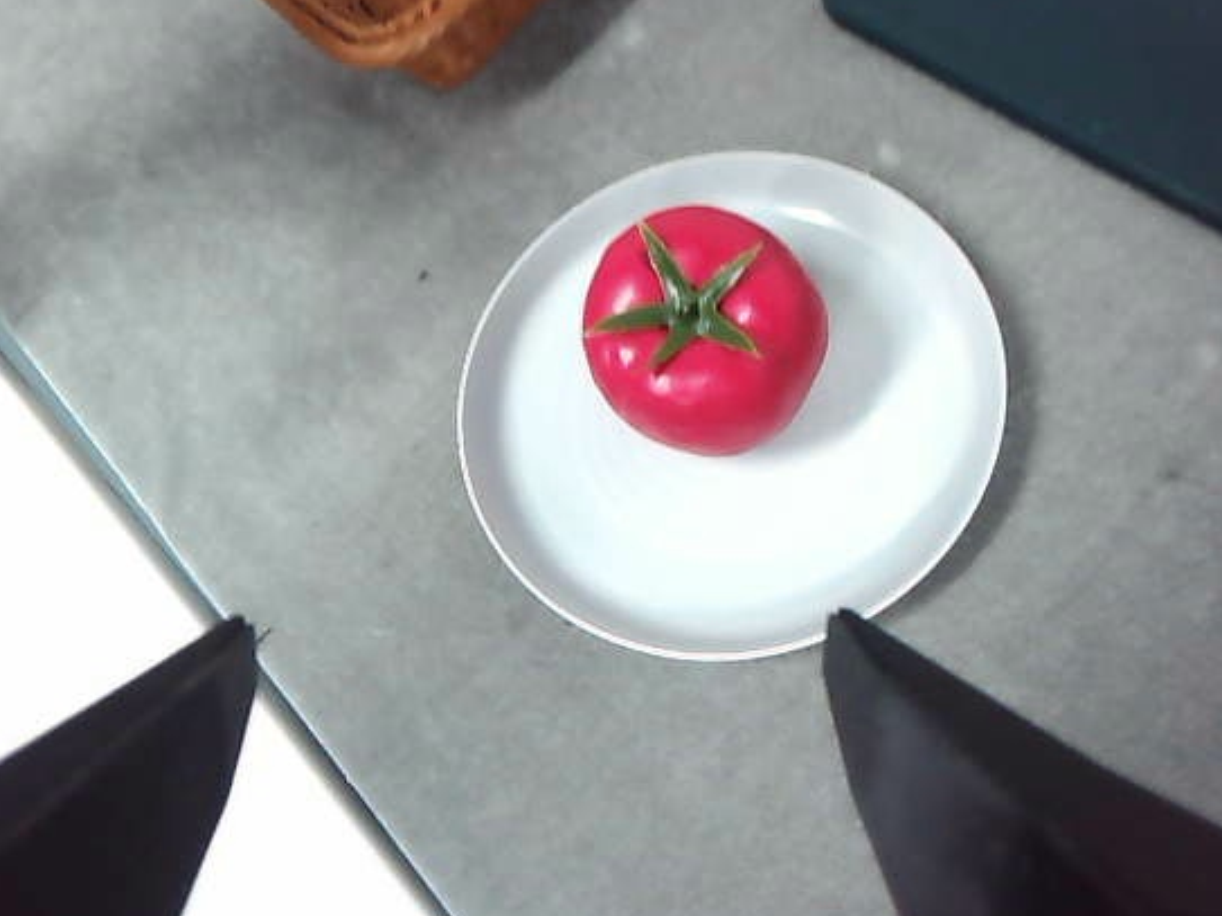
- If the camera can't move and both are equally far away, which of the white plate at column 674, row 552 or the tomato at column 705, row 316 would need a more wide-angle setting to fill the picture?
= the white plate
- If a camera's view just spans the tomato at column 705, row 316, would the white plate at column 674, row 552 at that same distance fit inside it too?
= no
